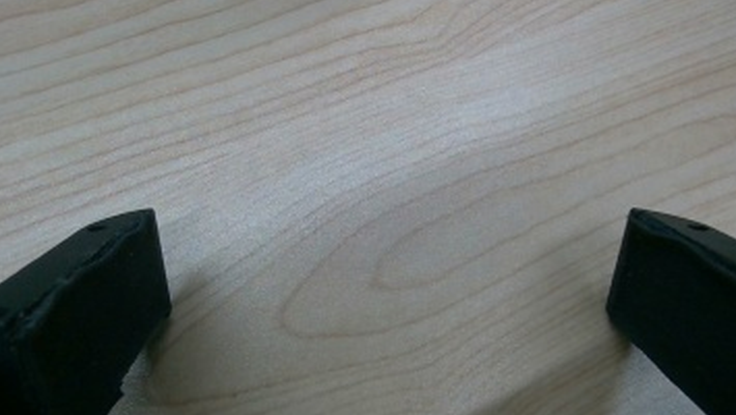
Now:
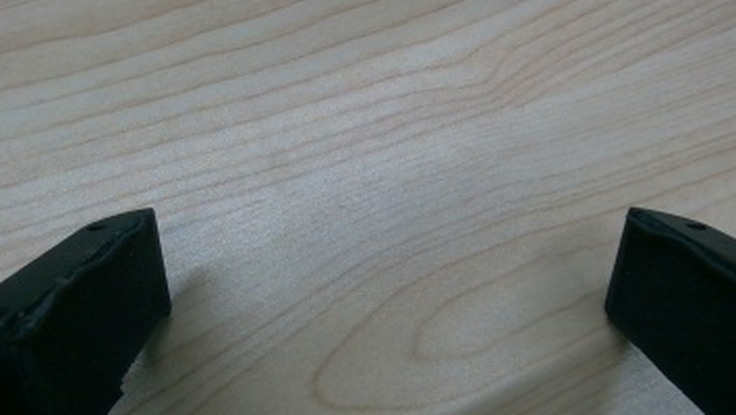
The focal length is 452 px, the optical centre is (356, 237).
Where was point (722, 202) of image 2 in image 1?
[663, 135]
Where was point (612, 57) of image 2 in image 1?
[558, 9]
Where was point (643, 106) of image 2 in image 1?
[588, 52]
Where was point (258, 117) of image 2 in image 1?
[222, 78]
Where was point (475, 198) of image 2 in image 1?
[431, 141]
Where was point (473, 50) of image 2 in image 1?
[426, 9]
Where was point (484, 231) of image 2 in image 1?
[440, 171]
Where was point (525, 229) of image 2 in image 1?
[479, 167]
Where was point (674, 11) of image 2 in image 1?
out of view
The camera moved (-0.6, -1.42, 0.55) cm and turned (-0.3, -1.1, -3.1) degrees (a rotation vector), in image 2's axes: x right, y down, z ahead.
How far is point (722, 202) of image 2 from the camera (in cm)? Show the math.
In image 1: (663, 135)
Lens distortion: small
Corrected for the turn = (663, 135) rotated by (0.3, 1.1, 3.1) degrees = (681, 148)
Disparity in y = 148 − 202 = -54 px
Pixels from centre = 148 − 237 = -89 px
Depth = (focal length × move down − pixels from centre × move ahead) / disparity = (452 × (-1.42) − (-89) × 0.55) / (-54) = (-641.84 − (-48.95)) / (-54) = -592.89 / (-54) = 11.0 cm
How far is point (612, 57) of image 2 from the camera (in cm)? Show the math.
In image 1: (558, 9)
Lens distortion: small
Corrected for the turn = (558, 9) rotated by (0.3, 1.1, 3.1) degrees = (581, 16)
Disparity in y = 16 − 57 = -41 px
Pixels from centre = 16 − 237 = -221 px
Depth = (focal length × move down − pixels from centre × move ahead) / disparity = (452 × (-1.42) − (-221) × 0.55) / (-41) = (-641.84 − (-121.55)) / (-41) = -520.29 / (-41) = 12.7 cm
